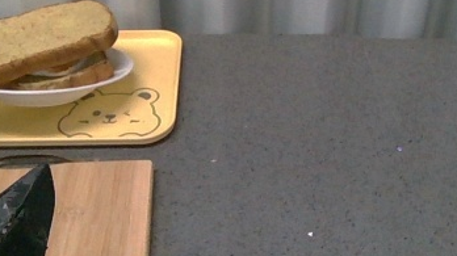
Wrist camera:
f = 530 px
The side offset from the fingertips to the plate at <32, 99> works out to 0.18 meters to the left.
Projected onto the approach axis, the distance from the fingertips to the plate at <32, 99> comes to 0.34 meters.
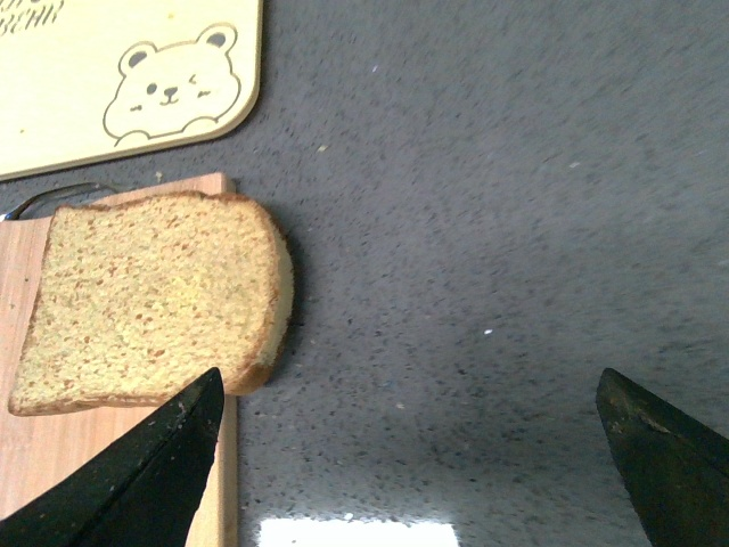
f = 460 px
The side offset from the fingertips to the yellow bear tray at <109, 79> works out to 0.20 meters to the left.
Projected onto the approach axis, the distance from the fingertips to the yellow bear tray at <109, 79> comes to 0.28 meters.
